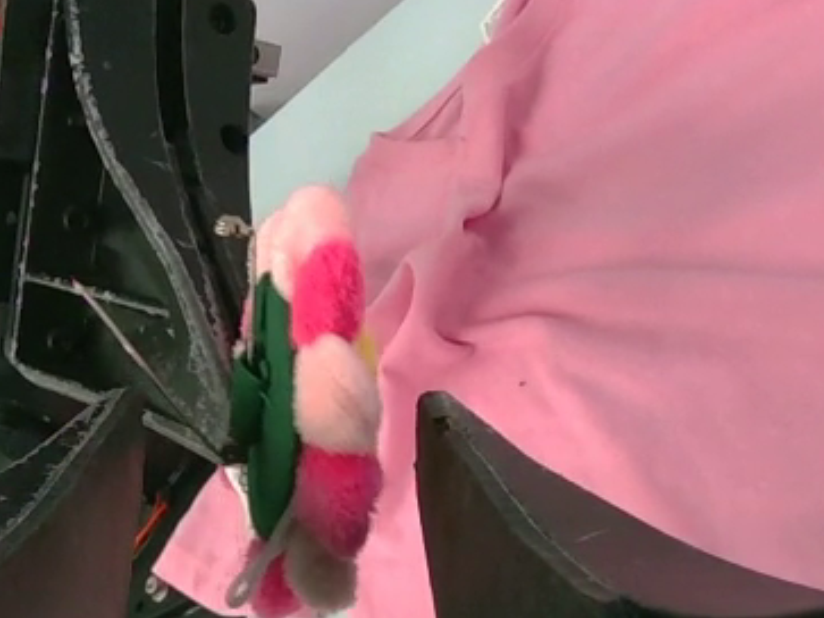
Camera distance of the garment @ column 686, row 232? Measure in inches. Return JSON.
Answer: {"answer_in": 13.3}
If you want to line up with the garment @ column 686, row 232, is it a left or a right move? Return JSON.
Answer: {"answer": "right"}
